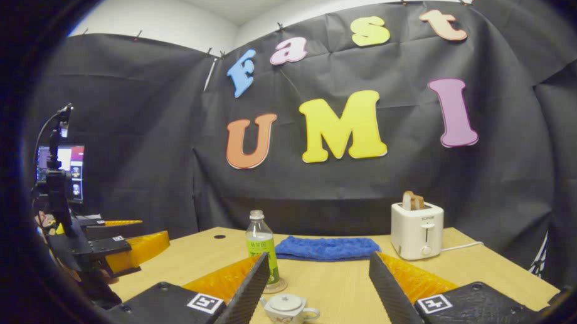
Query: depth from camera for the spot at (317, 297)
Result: 320 mm
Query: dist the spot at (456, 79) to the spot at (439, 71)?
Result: 93 mm
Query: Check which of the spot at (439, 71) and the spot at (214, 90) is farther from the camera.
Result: the spot at (214, 90)
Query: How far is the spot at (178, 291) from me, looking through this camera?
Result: 68 mm
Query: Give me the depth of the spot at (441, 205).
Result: 537 mm
